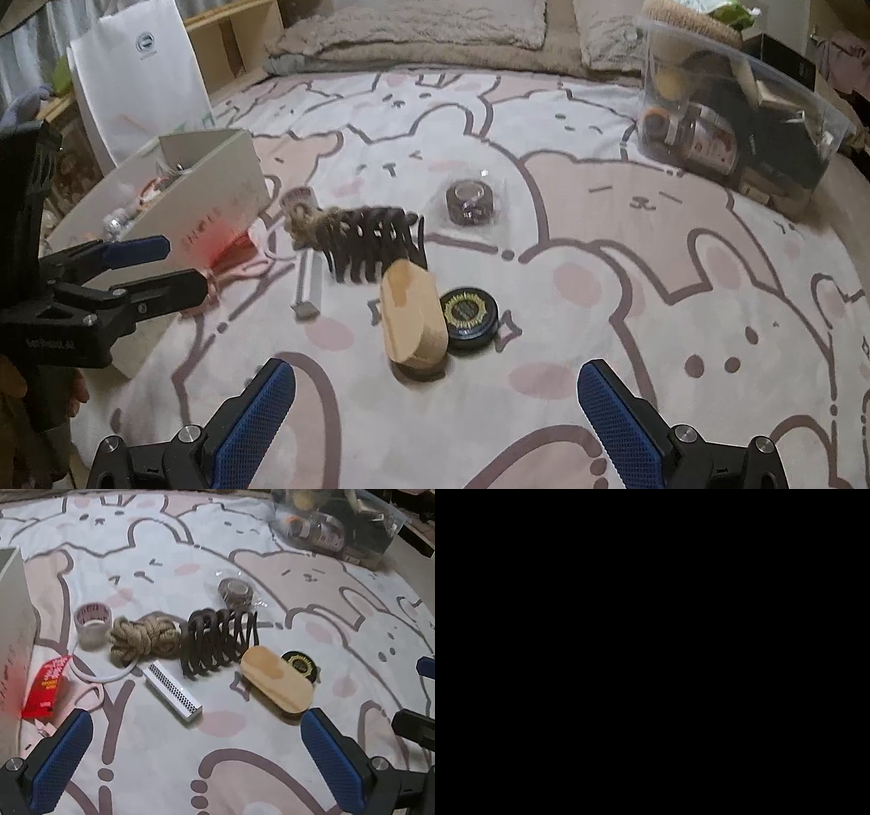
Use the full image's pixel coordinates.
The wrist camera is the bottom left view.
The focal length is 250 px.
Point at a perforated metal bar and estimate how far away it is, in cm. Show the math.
Position in the image: (173, 691)
Endpoints: (146, 663), (196, 717)
Size in pixels = sqrt((196 - 146)^2 + (717 - 663)^2) = 74 px
True size ≈ 7.1 cm
Distance from the camera = focal length * true size / size in pixels = 250 * 7.1 / 74 = 24.0 cm
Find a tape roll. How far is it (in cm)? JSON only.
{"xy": [92, 624], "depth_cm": 26.7}
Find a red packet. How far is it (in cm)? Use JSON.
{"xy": [47, 685], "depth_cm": 19.9}
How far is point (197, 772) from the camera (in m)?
0.192
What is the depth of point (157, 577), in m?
0.369
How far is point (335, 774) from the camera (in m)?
0.073
